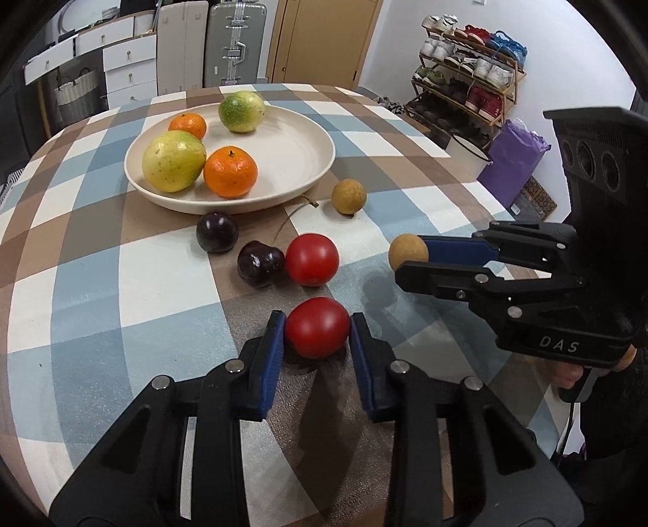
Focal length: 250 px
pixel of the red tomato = (317, 327)
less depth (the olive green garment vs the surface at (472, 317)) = No olive green garment in this image.
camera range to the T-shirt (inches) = No T-shirt in view.
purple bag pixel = (514, 162)
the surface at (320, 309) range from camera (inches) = 4.6
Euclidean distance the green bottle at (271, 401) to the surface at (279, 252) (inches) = Not in this picture.
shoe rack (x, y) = (470, 77)
